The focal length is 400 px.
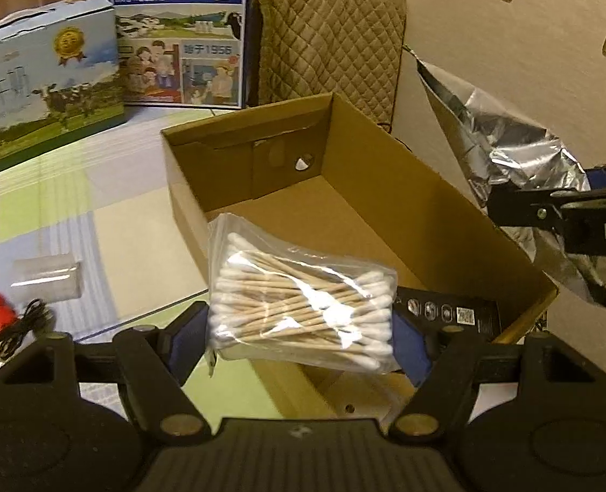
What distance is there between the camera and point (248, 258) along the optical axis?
0.517 feet

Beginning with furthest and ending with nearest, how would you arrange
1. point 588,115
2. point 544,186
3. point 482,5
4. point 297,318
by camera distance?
point 482,5 → point 588,115 → point 544,186 → point 297,318

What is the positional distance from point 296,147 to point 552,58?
1.787 feet

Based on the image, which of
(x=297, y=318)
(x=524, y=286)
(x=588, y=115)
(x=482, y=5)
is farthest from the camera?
(x=482, y=5)

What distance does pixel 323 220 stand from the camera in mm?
490

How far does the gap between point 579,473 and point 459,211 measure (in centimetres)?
33.2

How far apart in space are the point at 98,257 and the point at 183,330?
1.165ft

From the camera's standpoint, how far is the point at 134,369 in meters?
0.08

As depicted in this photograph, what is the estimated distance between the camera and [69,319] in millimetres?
359

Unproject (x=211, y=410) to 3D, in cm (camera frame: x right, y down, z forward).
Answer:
(-7.9, 14.5, 32.4)

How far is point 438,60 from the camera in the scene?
822 mm

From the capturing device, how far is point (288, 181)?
51.4 centimetres

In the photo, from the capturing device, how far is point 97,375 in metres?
0.09

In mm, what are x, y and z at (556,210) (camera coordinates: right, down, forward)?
(116, -14, 157)

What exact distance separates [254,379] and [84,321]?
18.2 centimetres

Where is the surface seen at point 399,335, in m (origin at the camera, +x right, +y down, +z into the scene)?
(0.033, 0.030, 0.131)

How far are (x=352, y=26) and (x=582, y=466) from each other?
873 mm

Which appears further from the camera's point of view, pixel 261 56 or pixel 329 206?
pixel 261 56

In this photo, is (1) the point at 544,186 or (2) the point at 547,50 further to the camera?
(2) the point at 547,50

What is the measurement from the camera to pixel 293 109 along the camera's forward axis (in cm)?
43.3

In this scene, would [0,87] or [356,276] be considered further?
[0,87]

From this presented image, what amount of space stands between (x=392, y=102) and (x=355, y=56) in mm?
195

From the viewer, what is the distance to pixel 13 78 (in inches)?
16.01
